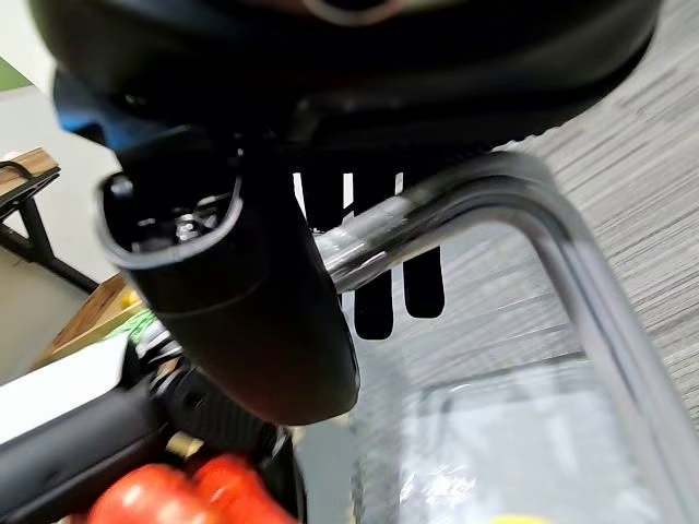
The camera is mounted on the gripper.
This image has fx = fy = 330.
### Compute the norm of the vector from pixel (682, 472) to pixel (28, 406).
A. 115 mm B. 212 mm C. 62 mm
B.

### Let me know how far beyond pixel (682, 472) pixel (277, 427) sits along the viewing direction.
A. 13 mm B. 49 mm C. 20 mm D. 31 mm
B.

### Please report the distance between the lens and pixel (28, 406).
A. 117 mm B. 265 mm C. 176 mm
A.

### Roughly how much farther back than pixel (107, 180) is pixel (638, 435)?
A. 127 mm B. 66 mm C. 34 mm
C.

### What's the 3D distance pixel (558, 239) to pixel (107, 180)?
A. 100 mm B. 50 mm C. 12 mm D. 25 mm
A.

### Along the viewing direction, how far away is pixel (188, 499)?
A. 102 mm B. 36 mm C. 172 mm D. 60 mm
A.

### Does the gap between the lens and pixel (558, 239) exceed 200 mm?
A. No B. Yes
A.

### From pixel (638, 435), how far is pixel (277, 427)?
A. 382 mm B. 217 mm C. 123 mm
C.

